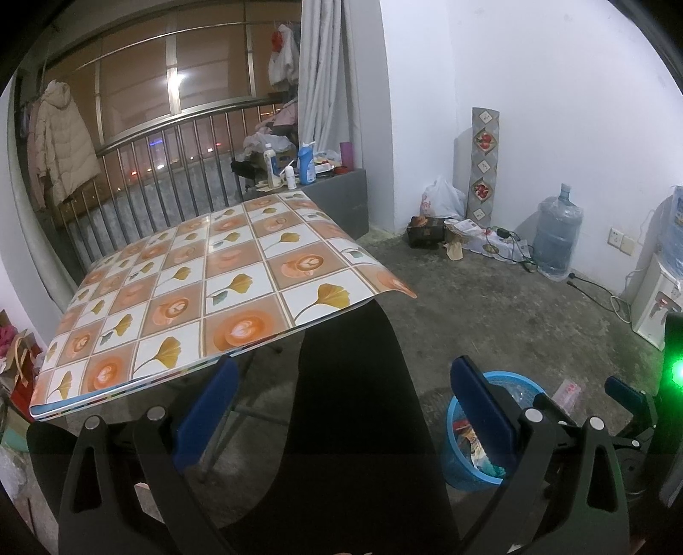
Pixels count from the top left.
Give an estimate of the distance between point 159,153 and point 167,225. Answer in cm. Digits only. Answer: 68.4
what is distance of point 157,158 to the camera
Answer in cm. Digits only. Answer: 166.3
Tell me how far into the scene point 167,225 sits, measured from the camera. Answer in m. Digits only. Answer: 2.008
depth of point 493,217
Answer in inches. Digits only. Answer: 52.0
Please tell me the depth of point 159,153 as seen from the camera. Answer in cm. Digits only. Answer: 165.2
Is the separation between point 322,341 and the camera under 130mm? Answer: No.
